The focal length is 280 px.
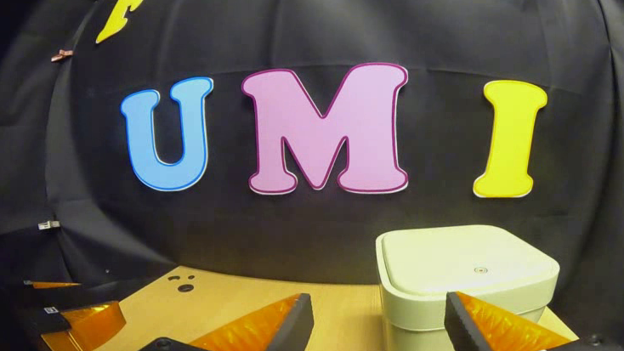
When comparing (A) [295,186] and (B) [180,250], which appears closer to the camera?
(A) [295,186]

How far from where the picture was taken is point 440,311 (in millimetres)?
192

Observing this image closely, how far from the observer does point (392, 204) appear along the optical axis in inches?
22.68

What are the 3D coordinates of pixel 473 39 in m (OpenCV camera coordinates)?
(0.319, -0.338, 0.436)

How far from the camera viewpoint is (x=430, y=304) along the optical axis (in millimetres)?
196

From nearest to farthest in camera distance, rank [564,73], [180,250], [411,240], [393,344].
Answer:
[393,344]
[411,240]
[564,73]
[180,250]

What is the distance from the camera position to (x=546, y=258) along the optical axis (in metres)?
0.204

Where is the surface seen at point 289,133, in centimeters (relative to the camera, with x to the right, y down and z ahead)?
(-5.0, -10.1, 57.2)

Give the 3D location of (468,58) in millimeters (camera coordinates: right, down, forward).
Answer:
(309, -286, 449)

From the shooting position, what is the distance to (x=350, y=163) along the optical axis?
0.566 m

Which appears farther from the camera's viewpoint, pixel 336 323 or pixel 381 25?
pixel 336 323

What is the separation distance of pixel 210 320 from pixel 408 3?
950 mm

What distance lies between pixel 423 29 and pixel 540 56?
28.7 centimetres

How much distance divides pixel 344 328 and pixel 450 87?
63.4 centimetres

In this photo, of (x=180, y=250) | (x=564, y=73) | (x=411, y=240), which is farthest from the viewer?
(x=180, y=250)

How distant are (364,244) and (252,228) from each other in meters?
0.288

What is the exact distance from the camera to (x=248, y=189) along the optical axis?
64.0 cm

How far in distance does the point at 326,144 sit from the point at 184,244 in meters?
0.581

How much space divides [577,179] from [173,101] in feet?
3.377

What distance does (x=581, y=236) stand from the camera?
17.49 inches

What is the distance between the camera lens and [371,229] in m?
0.610

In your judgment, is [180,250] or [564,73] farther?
[180,250]

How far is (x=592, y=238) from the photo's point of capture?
0.413 m
